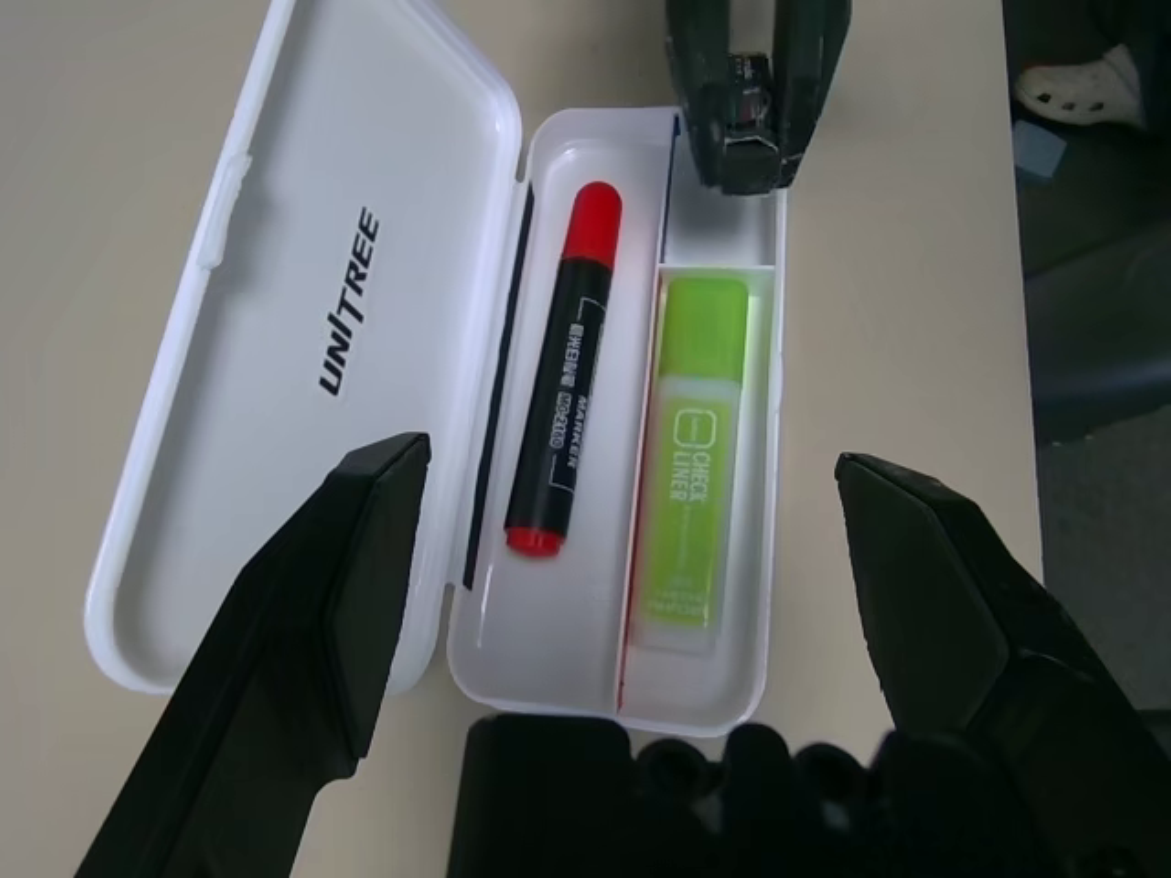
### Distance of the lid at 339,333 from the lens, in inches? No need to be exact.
7 inches

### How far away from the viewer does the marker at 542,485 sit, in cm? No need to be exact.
21 centimetres

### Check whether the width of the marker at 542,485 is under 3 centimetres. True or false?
true

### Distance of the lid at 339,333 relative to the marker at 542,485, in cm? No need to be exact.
7 centimetres

